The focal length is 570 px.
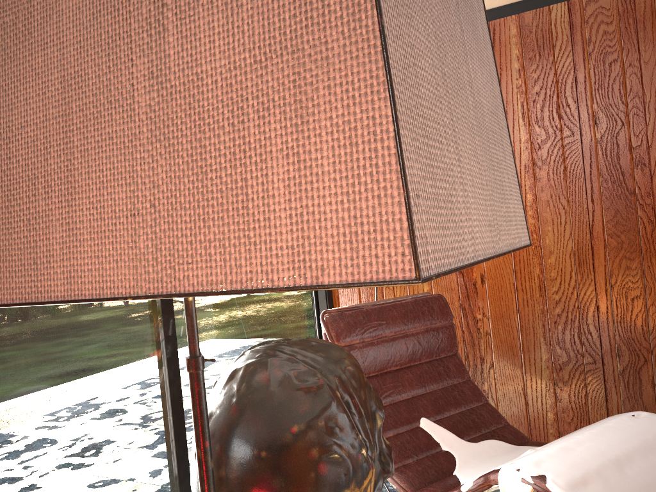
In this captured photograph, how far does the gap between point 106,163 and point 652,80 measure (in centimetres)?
231

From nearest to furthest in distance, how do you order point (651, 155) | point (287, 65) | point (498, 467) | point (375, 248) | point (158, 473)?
1. point (375, 248)
2. point (287, 65)
3. point (498, 467)
4. point (158, 473)
5. point (651, 155)

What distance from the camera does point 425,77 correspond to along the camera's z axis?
11.5 inches

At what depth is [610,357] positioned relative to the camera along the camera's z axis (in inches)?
87.5

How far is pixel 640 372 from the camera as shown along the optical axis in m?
2.18

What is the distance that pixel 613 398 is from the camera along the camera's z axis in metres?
2.23

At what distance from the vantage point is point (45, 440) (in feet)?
4.60

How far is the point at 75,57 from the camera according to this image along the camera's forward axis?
1.09ft

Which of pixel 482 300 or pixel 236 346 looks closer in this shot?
pixel 236 346

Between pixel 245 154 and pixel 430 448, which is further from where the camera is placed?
pixel 430 448

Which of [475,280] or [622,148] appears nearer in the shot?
[622,148]

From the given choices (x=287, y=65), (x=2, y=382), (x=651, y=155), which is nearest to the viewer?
(x=287, y=65)

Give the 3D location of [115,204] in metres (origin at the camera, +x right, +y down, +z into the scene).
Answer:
(-0.12, -0.02, 0.31)

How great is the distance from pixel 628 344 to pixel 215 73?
90.9 inches

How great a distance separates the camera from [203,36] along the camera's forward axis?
0.29 meters

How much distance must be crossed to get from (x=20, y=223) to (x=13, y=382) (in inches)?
46.4

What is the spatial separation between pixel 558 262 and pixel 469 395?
0.68 metres

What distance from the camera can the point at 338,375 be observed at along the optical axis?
0.39m

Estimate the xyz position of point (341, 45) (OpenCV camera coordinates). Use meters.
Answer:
(0.01, -0.09, 0.25)

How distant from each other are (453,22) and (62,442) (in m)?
1.46

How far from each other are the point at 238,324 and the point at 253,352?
1.82 metres

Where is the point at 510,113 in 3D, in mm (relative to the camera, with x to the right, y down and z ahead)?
(756, -547, 2348)

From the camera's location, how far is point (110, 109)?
1.05 feet
